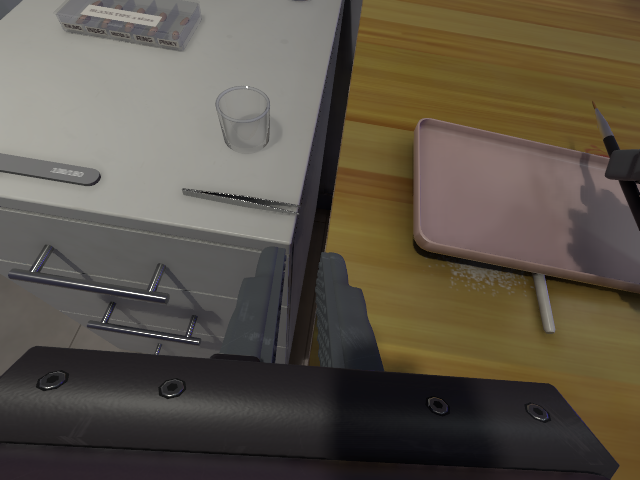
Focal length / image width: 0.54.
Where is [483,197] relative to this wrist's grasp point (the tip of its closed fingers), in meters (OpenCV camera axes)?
(0.140, -0.048, 0.125)

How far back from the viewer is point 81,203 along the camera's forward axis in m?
0.325

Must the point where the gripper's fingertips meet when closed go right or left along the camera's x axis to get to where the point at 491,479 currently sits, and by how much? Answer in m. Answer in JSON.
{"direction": "right", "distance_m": 0.036}

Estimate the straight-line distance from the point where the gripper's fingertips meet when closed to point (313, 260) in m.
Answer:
0.944

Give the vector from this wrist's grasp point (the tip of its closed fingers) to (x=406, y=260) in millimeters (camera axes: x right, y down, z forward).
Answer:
(73, 2, 104)

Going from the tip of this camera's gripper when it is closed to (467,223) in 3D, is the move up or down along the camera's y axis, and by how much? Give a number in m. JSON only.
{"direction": "up", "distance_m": 0.026}

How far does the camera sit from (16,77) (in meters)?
0.401

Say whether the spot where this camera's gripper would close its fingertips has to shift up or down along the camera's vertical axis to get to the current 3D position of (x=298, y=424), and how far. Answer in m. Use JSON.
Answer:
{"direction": "down", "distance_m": 0.019}

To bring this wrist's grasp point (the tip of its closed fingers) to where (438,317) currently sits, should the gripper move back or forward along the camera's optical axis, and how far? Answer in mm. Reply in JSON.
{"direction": "forward", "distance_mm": 83}

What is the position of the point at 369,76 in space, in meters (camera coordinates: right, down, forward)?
(0.052, -0.173, 0.378)

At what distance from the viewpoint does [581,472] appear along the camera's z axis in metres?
0.063

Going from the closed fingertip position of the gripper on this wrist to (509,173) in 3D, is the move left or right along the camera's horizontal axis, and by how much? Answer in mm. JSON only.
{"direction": "right", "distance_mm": 171}

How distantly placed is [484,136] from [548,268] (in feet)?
0.433

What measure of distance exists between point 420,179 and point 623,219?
0.595 ft

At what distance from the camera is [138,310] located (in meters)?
0.572

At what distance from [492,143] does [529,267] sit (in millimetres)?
126

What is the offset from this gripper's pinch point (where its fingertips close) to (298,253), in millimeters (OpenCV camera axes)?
(-21, 5, 324)

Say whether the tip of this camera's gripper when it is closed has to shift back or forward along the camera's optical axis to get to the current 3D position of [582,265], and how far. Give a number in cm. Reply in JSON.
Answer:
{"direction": "forward", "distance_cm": 10.5}

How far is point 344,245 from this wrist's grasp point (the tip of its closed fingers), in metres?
0.110

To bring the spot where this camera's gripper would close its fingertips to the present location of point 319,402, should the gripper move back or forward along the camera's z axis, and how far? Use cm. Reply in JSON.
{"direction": "back", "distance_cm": 9.6}
